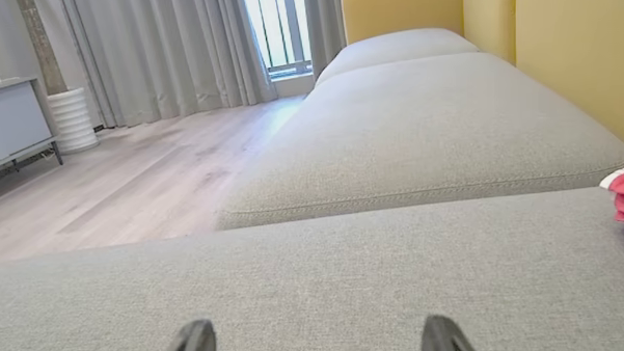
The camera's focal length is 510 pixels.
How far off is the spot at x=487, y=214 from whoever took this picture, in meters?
0.42
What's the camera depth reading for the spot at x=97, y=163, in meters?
2.97
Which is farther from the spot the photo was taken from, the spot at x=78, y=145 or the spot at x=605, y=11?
spot at x=78, y=145
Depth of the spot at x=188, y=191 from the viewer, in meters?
2.07
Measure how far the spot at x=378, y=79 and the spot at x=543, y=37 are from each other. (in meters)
0.37
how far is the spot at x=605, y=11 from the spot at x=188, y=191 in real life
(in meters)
1.58
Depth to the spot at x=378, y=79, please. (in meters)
1.27
